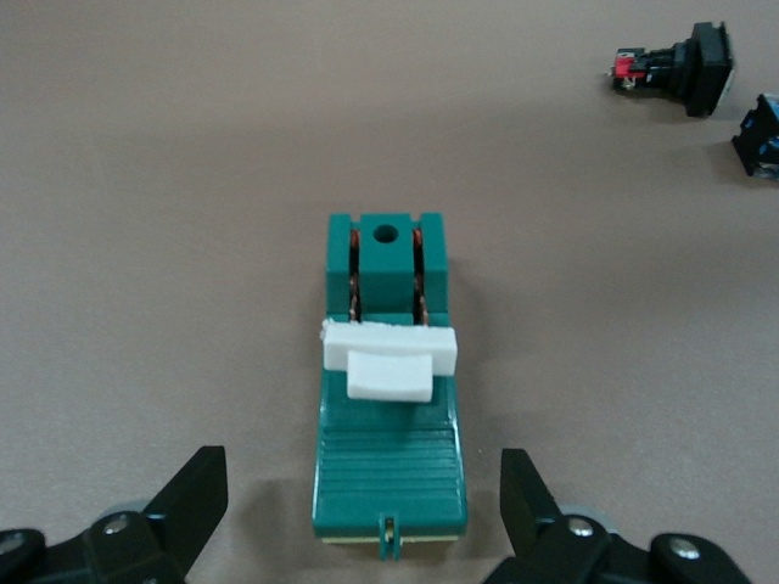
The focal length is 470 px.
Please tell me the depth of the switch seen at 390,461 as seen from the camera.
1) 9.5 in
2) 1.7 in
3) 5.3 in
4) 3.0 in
3) 5.3 in

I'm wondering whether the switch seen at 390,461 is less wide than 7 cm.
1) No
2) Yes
2) Yes

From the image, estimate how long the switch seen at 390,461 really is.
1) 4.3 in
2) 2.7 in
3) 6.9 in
1) 4.3 in

